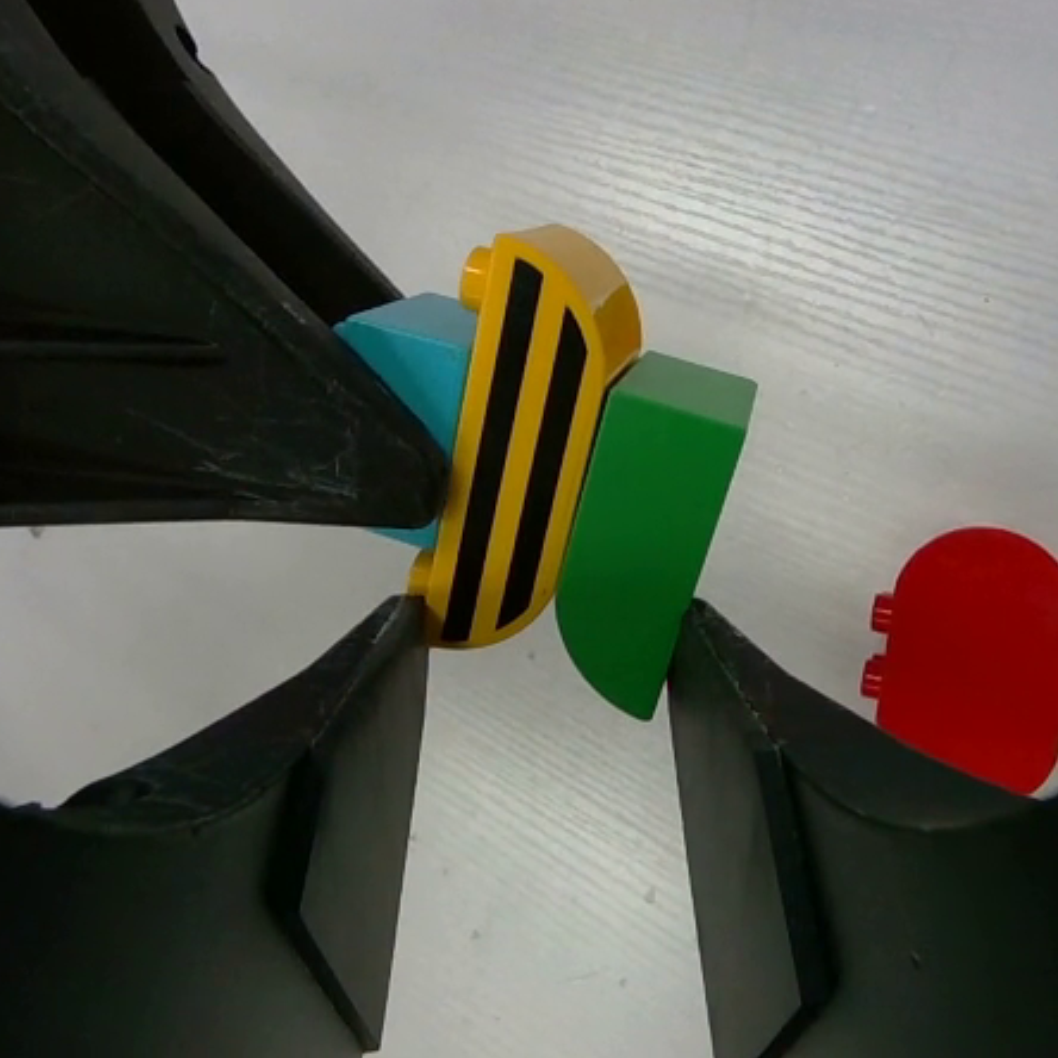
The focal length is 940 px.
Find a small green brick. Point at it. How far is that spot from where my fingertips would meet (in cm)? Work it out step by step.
Where the fingertips would meet: pixel (545, 618), depth: about 14.9 cm
Small green brick: pixel (677, 418), depth: about 12.4 cm
Ahead = object depth - fingertip depth = 12.4 - 14.9 = -2.5 cm
Right of the fingertips: about 1.7 cm
Down from the fingertips: about -3.0 cm
Straight-line distance = sqrt(ahead^2 + right^2 + down^2) = sqrt((-2.5)^2 + 1.7^2 + (-3.0)^2) = 4.3 cm
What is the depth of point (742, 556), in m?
0.262
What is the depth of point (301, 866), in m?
0.079
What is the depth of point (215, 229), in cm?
12.0
